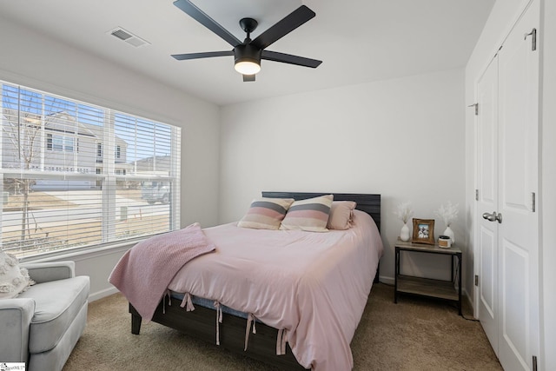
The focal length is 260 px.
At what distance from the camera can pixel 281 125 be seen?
3.93 m

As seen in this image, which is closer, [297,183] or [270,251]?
[270,251]

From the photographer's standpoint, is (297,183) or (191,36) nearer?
(191,36)

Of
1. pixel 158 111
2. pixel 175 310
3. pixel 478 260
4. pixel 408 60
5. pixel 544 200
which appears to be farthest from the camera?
pixel 158 111

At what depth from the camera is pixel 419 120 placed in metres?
3.10

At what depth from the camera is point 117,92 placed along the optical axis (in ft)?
9.62

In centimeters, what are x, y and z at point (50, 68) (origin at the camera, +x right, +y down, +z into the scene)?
(-207, -107, 240)

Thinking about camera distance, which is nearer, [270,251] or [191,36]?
[270,251]

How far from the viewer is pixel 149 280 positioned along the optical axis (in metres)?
1.85

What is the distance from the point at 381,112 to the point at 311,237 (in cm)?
193

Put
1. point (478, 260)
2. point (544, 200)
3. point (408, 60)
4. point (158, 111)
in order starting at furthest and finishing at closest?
point (158, 111), point (408, 60), point (478, 260), point (544, 200)

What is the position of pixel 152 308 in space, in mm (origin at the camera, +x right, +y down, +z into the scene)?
(-866, 845, 1822)

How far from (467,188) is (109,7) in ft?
11.9

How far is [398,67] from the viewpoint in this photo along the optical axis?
2934 millimetres

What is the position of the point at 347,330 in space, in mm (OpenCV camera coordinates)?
(385, 798, 1452)

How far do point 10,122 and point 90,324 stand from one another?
182cm

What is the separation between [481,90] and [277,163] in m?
2.49

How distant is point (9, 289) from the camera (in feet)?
5.39

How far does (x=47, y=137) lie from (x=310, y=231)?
8.55 ft

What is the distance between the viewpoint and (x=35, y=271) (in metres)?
1.94

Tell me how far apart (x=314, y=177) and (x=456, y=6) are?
2261mm

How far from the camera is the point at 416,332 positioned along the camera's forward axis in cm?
214

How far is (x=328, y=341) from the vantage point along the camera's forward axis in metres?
1.28
